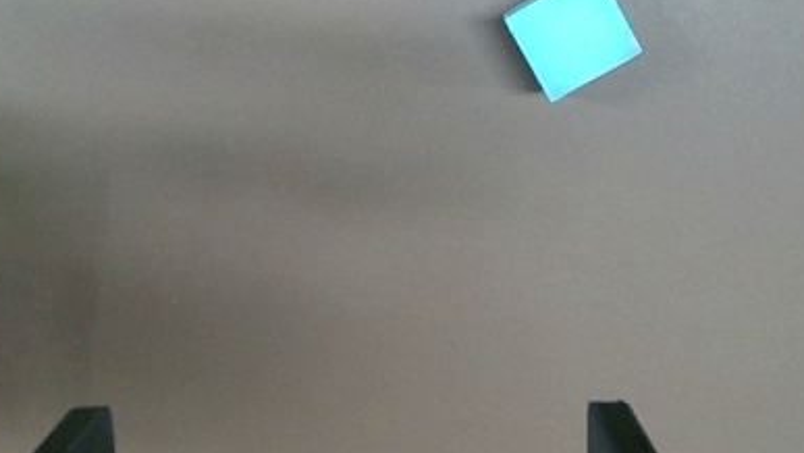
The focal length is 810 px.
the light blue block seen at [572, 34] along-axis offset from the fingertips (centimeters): 32
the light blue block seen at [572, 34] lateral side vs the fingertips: right
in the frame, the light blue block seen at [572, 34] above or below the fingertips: above
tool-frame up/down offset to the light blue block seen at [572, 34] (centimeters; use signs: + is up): 8
